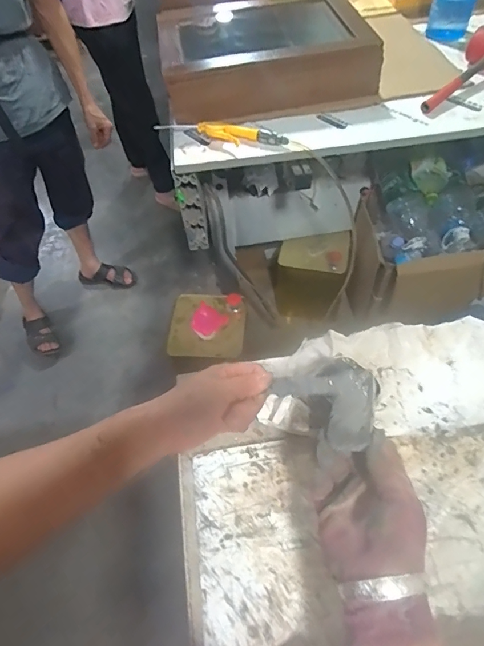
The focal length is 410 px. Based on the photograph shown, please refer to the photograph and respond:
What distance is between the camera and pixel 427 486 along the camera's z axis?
444 mm

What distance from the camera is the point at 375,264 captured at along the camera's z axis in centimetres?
131.9

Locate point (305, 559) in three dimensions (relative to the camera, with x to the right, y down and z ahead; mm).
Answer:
(63, 235, 410)

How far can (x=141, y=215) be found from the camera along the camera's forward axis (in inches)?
92.71

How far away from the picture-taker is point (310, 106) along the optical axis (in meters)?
0.98

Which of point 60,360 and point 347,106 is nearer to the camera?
point 347,106

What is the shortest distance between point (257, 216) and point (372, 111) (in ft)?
1.83

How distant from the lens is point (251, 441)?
488 millimetres

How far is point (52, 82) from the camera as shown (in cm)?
125.4

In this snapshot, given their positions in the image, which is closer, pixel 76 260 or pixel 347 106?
pixel 347 106

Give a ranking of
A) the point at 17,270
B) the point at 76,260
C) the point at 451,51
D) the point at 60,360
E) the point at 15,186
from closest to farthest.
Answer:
the point at 451,51
the point at 15,186
the point at 17,270
the point at 60,360
the point at 76,260

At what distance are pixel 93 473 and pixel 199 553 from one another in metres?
0.15

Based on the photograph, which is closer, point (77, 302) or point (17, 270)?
point (17, 270)

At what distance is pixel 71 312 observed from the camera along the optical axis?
1.94m

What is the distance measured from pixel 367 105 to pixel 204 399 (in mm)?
887

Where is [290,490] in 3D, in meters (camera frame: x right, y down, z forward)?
(0.053, 0.183, 0.450)

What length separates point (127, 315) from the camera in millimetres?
1884

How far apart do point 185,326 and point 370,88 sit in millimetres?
838

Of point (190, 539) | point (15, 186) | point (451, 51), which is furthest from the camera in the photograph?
point (15, 186)

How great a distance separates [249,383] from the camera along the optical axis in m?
0.38

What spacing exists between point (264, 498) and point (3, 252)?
1430 millimetres

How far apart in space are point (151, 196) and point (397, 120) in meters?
1.69

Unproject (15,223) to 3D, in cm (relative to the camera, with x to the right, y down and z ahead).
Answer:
(-77.4, -34.0, 140.9)
